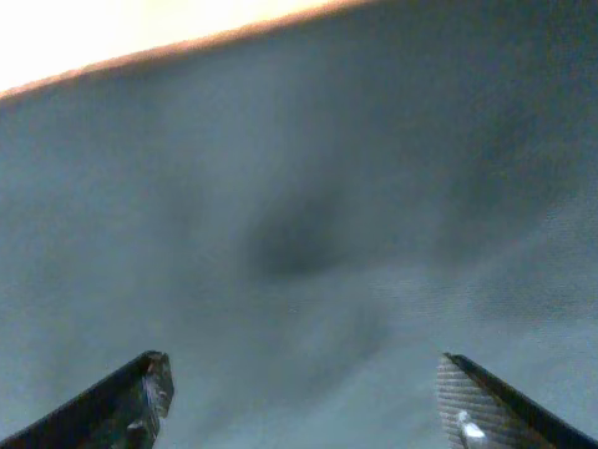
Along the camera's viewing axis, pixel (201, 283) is 12.3 cm out.
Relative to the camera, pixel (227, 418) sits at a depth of 14.4 cm.
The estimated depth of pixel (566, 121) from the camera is 8.8 cm.
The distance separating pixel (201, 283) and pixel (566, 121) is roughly 10.3 cm.
